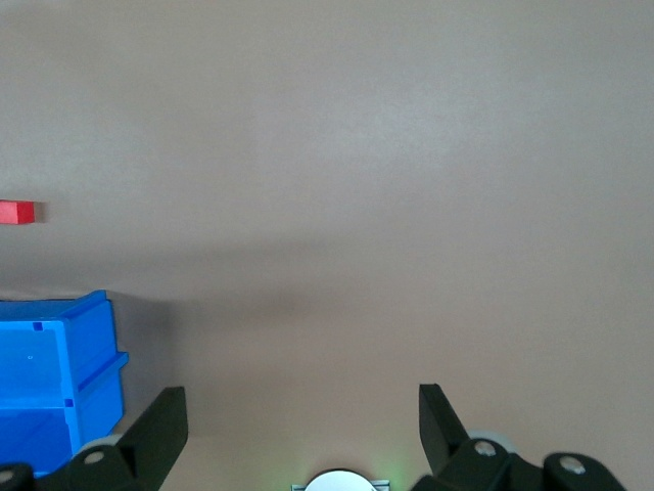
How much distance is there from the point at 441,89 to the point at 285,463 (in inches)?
28.13

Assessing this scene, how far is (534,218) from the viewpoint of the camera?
64.3 centimetres

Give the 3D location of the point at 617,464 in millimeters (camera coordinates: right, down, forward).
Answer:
(524, 396, 714)

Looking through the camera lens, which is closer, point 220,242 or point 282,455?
point 220,242

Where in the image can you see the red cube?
(17, 212)

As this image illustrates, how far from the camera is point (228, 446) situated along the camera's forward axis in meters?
0.739

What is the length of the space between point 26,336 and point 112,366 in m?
0.181

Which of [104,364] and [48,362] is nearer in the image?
[104,364]

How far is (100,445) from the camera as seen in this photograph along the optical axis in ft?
0.370

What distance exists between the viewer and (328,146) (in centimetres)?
63.6

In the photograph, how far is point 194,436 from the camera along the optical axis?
2.421 feet

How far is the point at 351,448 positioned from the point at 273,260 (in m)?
0.380

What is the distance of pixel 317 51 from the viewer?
2.004 feet

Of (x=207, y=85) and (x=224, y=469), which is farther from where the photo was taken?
(x=224, y=469)

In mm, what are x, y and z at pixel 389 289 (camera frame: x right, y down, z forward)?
(102, 73, 674)

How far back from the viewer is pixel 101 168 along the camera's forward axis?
0.657 m

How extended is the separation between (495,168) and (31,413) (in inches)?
36.07

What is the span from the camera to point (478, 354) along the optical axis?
0.687 m
